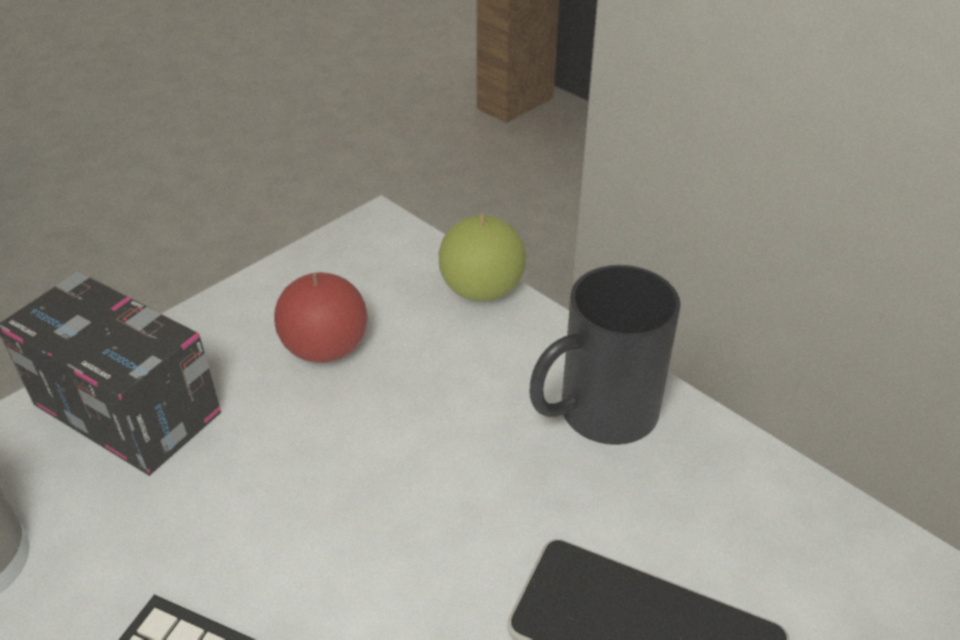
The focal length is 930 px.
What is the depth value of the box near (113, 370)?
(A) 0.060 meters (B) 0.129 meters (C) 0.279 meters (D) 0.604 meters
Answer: (D) 0.604 meters
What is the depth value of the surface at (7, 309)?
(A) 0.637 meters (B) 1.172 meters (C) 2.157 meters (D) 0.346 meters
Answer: (C) 2.157 meters
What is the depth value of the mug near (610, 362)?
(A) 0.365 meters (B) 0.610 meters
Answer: (B) 0.610 meters
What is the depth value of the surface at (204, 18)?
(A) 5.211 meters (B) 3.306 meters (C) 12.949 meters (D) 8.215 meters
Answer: (B) 3.306 meters
